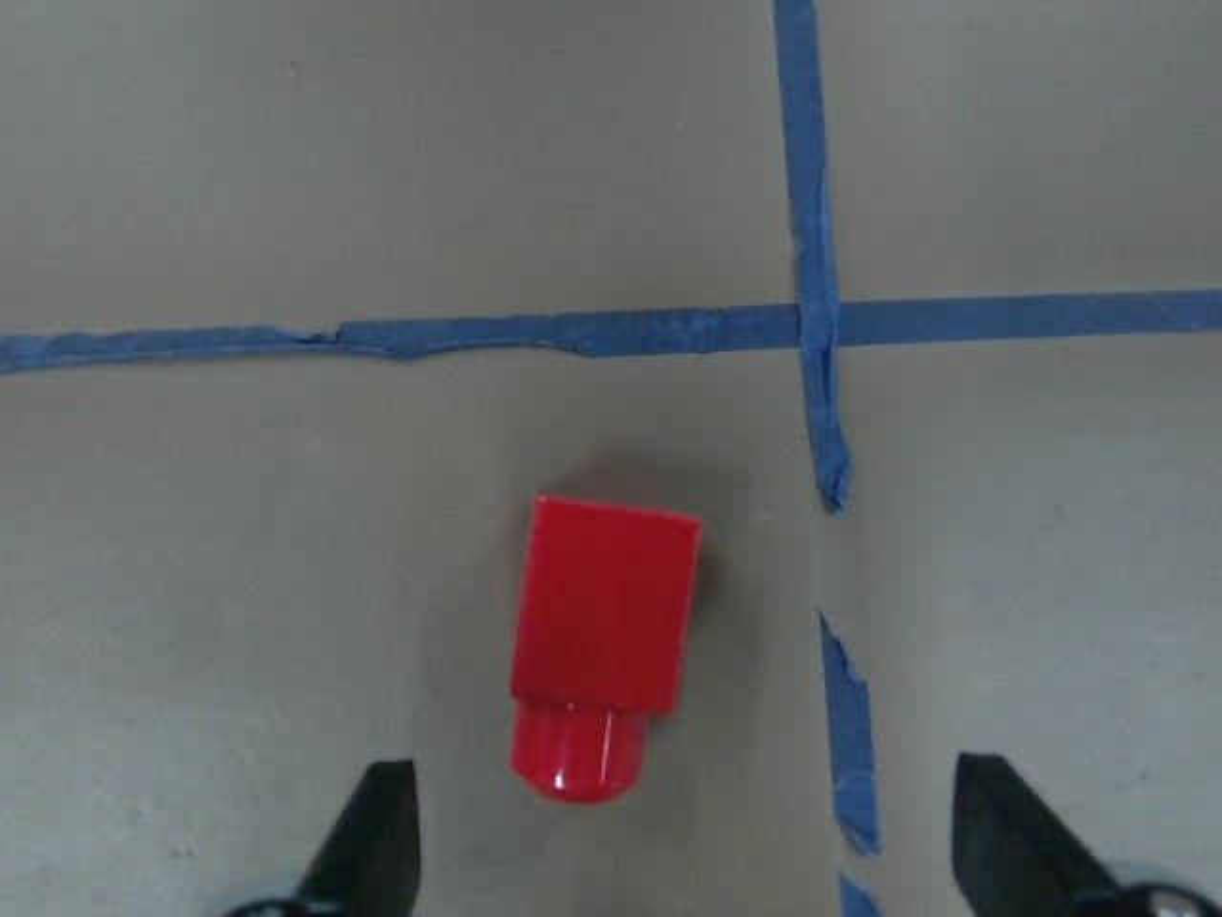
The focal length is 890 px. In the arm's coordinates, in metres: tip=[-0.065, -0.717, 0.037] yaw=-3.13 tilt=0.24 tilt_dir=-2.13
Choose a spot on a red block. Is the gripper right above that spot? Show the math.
Red block: pixel (594, 642)
Where the gripper would land: (648, 735)
Offset right in the picture ≈ -0.015 m
Offset up in the picture ≈ 0.025 m
Picture right, in the arm's axes = (cos(yaw), sin(yaw)) = (cos(-3.13), sin(-3.13)) = (-1.000, -0.012)
Picture up, in the arm's axes = (-sin(yaw), cos(yaw)) = (0.012, -1.000)
Move = offset right · picture right + offset up · picture up = -0.015 · (-1.000, -0.012) + 0.025 · (0.012, -1.000) = (0.015, -0.025) m
Goal = tip + move = (-0.065, -0.717) + (0.015, -0.025) = (-0.050, -0.742) m
Length of the move = √(0.015² + (-0.025)²) = 0.029 m
Lined up (within 0.02 m)? 0.029 ≥ 0.02, so no
